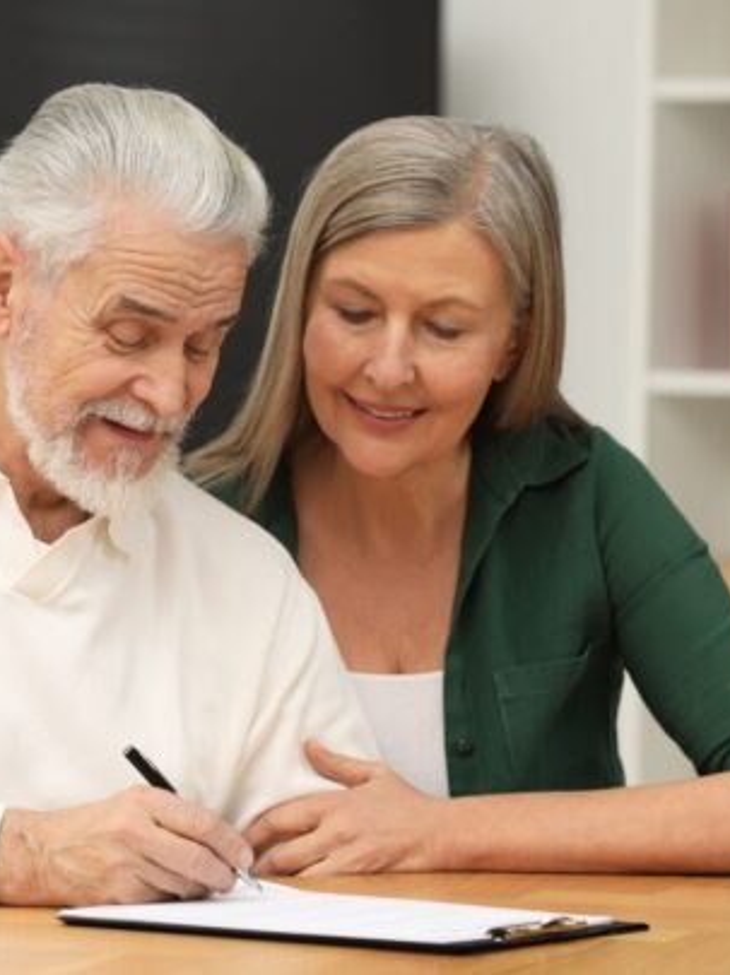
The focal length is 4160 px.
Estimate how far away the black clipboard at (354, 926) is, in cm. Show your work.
Edges: (62, 915), (645, 929)
Real size ≈ 37.1 cm
Size in the image = sqrt((645 - 62)^2 + (929 - 915)^2) = 583 px
Distance = focal length * real size / size in the image = 4160 * 37.1 / 583 = 264.7 cm
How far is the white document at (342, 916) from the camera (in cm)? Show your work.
Edges: (62, 913), (623, 927)
Real size ≈ 36.2 cm
Size in the image = sqrt((623 - 62)^2 + (927 - 913)^2) = 561 px
Distance = focal length * real size / size in the image = 4160 * 36.2 / 561 = 268.4 cm
